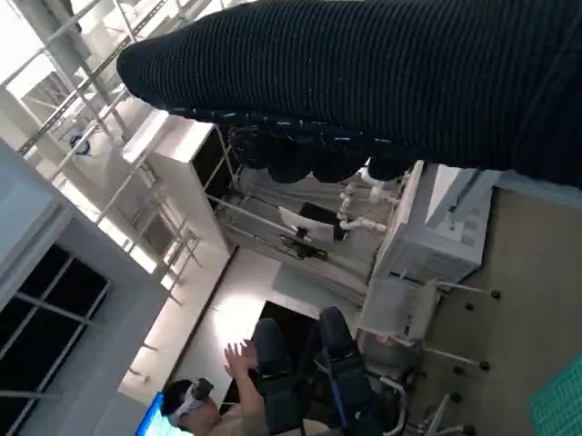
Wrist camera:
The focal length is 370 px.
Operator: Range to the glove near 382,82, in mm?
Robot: 71
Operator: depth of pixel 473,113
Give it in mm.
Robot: 67
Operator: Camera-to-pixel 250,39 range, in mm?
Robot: 80
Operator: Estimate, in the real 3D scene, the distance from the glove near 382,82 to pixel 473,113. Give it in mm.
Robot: 18
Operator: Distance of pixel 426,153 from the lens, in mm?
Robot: 76
